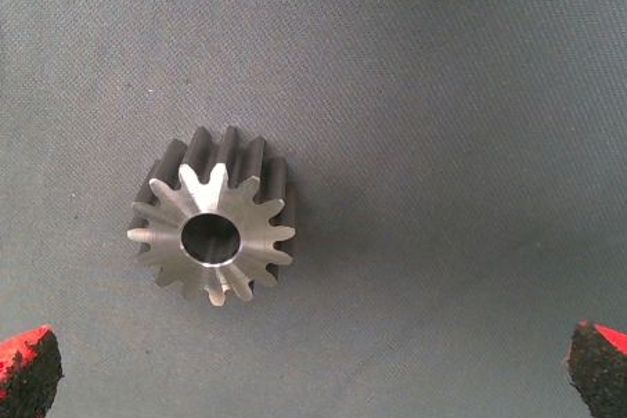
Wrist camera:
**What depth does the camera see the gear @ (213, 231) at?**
About 0.141 m from the camera.

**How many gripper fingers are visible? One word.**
Two

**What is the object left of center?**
A metal gear

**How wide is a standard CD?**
A standard CD is 12 centimeters across.

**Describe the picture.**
A silver metal gear with a round center hole sits on a gray textured surface, with two red and black gripper tips at the lower corners.

